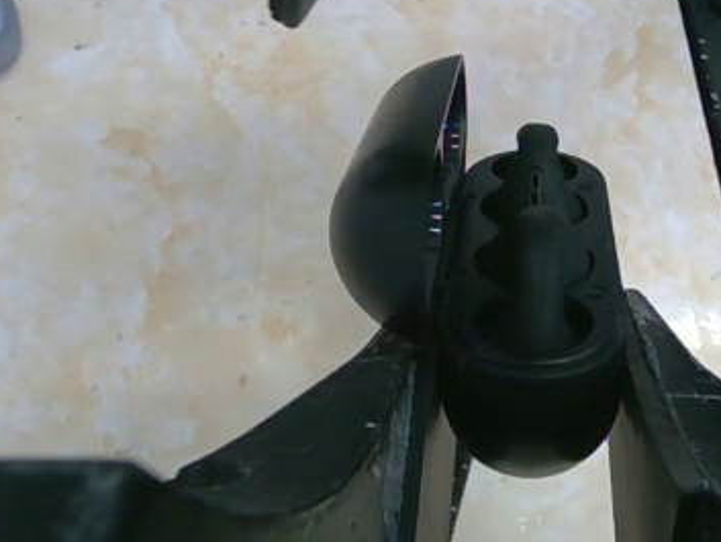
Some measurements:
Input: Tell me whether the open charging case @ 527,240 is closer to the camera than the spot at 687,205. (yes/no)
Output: yes
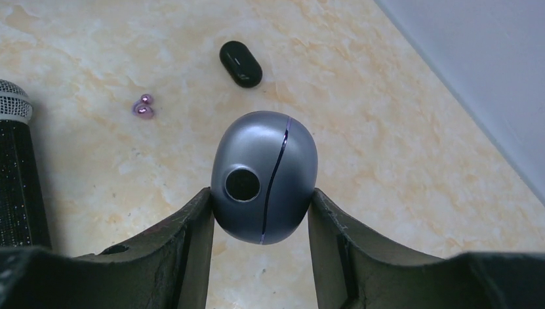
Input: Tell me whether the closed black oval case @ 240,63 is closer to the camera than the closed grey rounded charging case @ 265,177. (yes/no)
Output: no
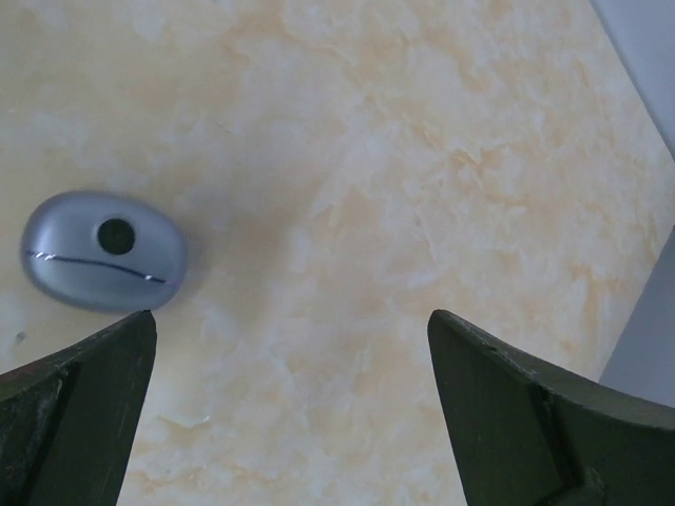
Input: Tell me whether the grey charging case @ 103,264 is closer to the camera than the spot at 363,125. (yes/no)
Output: yes
